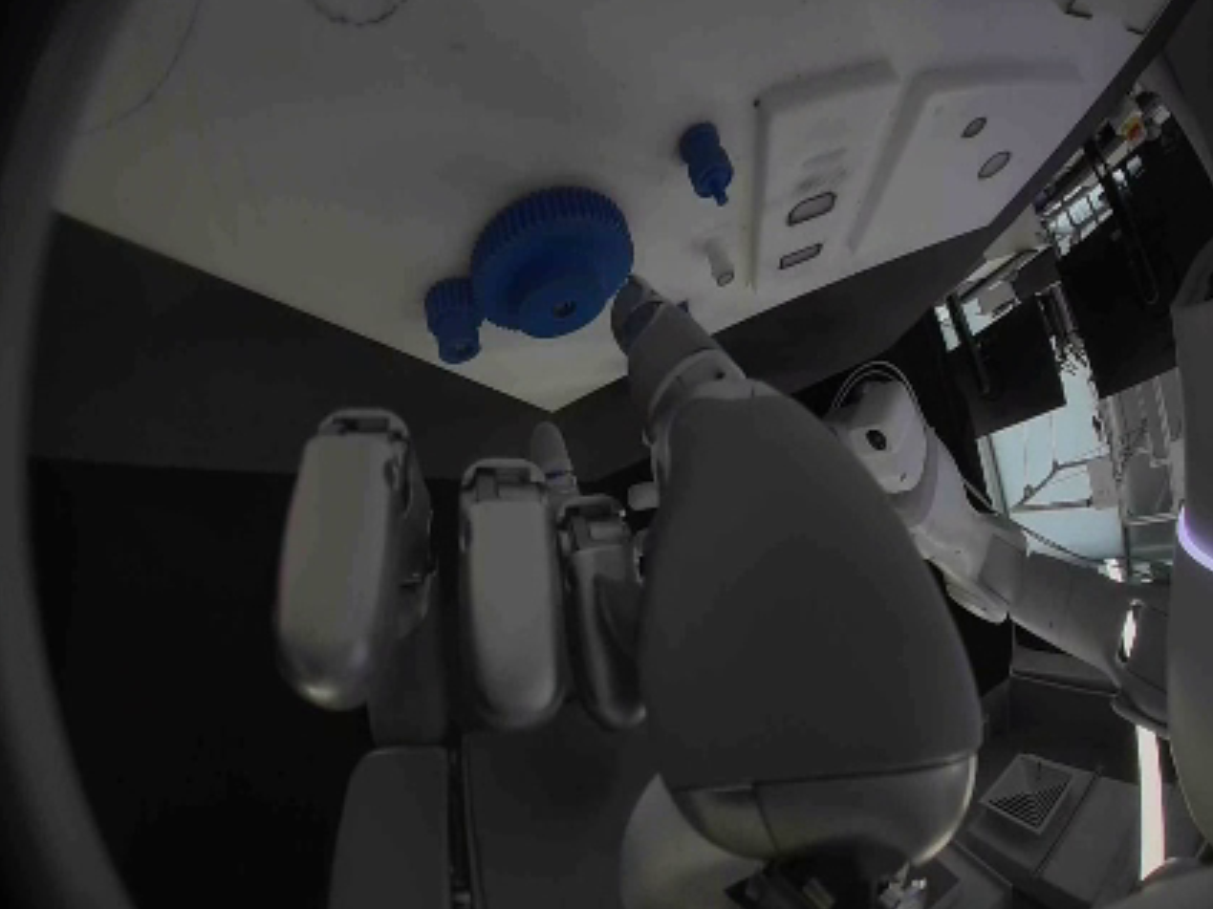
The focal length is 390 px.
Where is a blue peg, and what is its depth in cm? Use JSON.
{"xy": [706, 156], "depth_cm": 10.7}
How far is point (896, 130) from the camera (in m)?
0.119
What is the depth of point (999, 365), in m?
1.065
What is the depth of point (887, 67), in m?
0.091
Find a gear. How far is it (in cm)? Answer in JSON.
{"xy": [554, 262], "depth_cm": 11.9}
